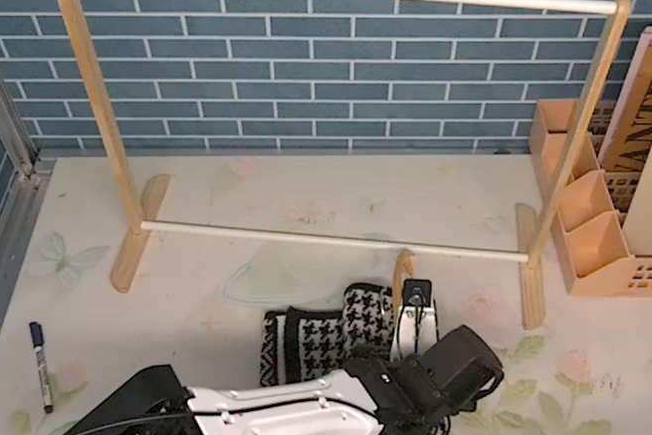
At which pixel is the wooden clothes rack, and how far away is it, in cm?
(144, 210), 112.0 cm
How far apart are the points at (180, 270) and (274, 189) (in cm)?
21.5
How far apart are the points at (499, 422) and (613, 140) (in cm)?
44.4
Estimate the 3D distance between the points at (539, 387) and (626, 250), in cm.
22.2
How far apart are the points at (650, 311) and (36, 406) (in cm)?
84.6
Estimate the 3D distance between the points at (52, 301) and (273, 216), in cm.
34.8
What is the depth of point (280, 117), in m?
1.222
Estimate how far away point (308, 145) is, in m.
1.246
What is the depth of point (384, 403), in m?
0.630
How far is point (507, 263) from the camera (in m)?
1.080
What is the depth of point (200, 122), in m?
1.227
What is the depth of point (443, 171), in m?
1.216
